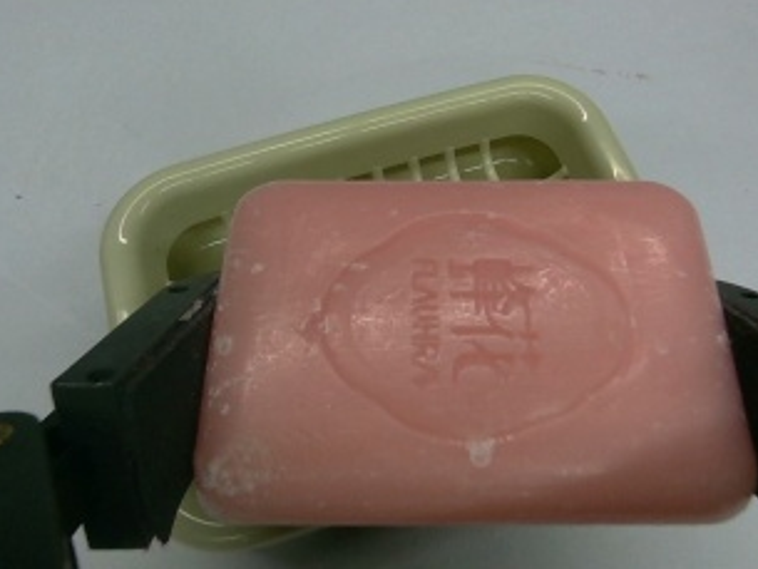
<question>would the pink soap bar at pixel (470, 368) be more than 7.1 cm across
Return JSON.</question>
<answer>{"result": false}</answer>
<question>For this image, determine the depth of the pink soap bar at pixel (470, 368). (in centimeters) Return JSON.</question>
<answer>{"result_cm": 7}</answer>
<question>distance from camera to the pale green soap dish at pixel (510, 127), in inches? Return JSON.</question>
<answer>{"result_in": 5}</answer>
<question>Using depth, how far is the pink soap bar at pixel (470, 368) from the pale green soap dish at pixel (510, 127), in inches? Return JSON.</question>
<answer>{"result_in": 3}</answer>
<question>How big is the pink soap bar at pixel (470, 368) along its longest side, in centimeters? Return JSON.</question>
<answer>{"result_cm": 7}</answer>
